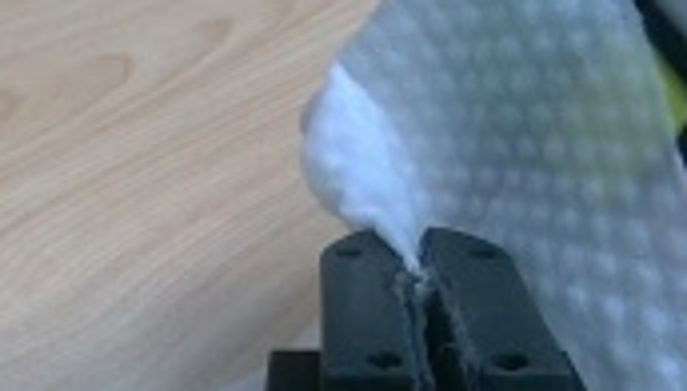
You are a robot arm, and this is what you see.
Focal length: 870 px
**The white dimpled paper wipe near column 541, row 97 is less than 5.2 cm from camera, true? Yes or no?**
No

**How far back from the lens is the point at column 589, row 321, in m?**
0.089 m.

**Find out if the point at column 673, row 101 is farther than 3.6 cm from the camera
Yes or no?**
Yes

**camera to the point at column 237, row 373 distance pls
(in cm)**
20.5 cm, roughly.

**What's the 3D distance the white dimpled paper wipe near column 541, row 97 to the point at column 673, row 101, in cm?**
Just about 1.3 cm.

